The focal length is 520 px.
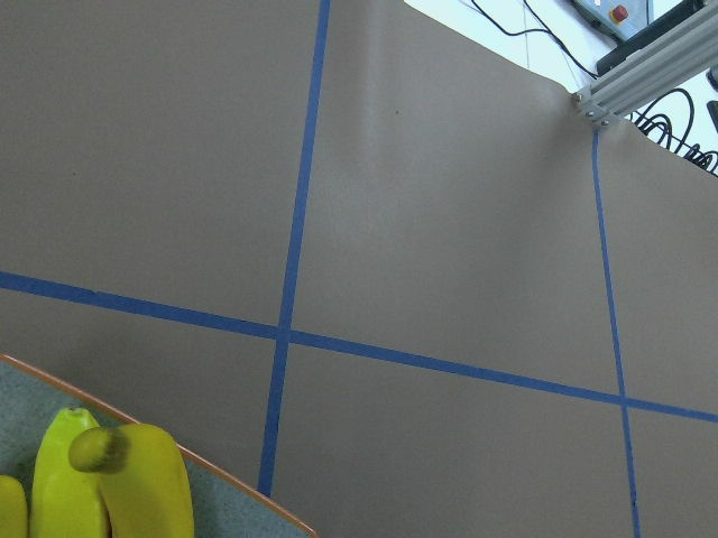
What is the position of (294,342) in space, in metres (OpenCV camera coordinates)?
(-0.049, 0.054, 0.397)

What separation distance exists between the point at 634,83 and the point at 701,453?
453 millimetres

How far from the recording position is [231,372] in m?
0.367

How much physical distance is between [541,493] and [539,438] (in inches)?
1.90

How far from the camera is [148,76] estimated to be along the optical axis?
0.400 metres

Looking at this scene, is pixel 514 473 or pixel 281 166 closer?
pixel 281 166

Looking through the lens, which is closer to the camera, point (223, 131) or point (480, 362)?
point (223, 131)

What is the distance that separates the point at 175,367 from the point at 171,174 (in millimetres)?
142

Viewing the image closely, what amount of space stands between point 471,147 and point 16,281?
437mm

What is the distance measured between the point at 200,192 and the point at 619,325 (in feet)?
1.604

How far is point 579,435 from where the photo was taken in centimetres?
52.1

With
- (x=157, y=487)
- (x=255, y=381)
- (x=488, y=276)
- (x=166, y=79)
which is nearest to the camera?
(x=157, y=487)

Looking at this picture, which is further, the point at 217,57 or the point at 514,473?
the point at 514,473

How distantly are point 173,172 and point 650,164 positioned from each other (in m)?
0.669

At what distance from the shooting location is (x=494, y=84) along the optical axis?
0.617 m

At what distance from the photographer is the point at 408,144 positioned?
0.519 m

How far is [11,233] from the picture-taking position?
32.3cm

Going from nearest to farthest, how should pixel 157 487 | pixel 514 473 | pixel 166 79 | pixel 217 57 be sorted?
1. pixel 157 487
2. pixel 166 79
3. pixel 217 57
4. pixel 514 473

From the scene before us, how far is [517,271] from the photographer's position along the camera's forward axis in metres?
0.545

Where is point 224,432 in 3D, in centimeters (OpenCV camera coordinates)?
(-9.1, 10.9, 35.3)

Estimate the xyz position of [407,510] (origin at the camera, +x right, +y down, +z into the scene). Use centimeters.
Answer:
(3.8, 18.6, 40.4)

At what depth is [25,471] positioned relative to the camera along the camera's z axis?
0.252 metres

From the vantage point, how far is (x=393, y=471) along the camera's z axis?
40.8 cm
